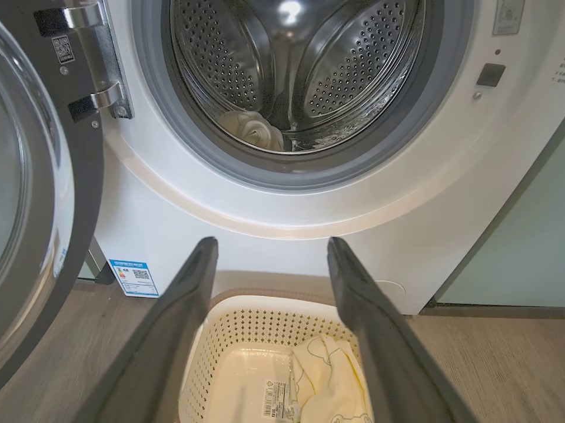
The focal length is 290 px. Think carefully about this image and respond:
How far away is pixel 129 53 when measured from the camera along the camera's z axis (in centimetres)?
28.2

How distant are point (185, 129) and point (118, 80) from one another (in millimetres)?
86

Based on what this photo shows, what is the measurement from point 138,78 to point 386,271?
44.9 cm

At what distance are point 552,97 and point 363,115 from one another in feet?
0.630

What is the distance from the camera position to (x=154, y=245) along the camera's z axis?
1.520 feet

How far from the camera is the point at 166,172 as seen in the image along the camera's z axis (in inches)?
15.08

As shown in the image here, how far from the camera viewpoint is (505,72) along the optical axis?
28.7cm

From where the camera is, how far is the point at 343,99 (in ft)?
1.184

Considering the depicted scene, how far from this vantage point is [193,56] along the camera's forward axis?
1.024 feet

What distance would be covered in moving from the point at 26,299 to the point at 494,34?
44.6 centimetres

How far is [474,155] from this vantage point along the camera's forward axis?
340 mm

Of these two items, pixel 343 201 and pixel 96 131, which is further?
pixel 343 201

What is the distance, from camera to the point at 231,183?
39.5 centimetres

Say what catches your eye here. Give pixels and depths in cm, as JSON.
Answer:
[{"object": "cream basket", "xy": [235, 329], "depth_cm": 49.6}, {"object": "small blue sticker", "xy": [134, 277], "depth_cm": 52.7}, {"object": "washing machine", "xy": [429, 234], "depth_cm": 42.6}]

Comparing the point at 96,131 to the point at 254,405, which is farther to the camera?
the point at 254,405

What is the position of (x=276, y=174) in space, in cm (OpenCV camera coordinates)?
(-0.7, -5.0, 38.8)

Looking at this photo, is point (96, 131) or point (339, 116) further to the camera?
point (339, 116)

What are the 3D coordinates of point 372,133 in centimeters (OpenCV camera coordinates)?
(11.2, -9.7, 35.8)
